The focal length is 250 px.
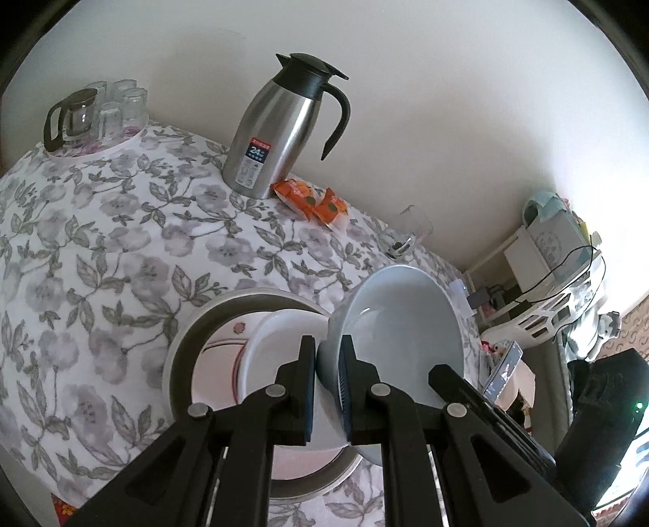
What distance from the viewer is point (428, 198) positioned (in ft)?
2.018

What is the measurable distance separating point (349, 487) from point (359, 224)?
524 mm

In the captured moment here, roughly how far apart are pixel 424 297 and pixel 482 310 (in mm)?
719

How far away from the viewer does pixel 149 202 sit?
0.314m

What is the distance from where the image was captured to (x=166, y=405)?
0.525 feet

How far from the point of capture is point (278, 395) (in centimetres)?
7.8

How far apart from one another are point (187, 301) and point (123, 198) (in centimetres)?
21.8

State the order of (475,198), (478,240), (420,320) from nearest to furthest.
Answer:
1. (420,320)
2. (475,198)
3. (478,240)

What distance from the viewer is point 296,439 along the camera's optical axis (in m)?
0.067

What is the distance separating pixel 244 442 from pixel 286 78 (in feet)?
1.386

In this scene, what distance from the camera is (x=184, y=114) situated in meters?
0.428

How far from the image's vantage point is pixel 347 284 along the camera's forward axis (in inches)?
17.36

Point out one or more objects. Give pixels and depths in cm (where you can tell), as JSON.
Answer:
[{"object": "round tray", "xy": [185, 345], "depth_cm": 19.8}, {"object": "steel thermos jug", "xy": [276, 130], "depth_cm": 34.2}, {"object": "drinking glass", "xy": [406, 233]}, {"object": "pale blue bowl", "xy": [402, 328], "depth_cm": 16.3}, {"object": "cluttered shelf", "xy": [548, 260]}, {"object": "white plate", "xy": [280, 333], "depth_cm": 16.8}]

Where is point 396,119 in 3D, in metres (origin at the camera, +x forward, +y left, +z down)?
(0.458, -0.165, -0.359)

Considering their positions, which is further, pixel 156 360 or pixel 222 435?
pixel 156 360

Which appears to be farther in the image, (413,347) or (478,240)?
(478,240)

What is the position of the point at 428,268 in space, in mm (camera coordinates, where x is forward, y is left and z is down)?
(647, -292, -29)

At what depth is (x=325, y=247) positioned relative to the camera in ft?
1.534
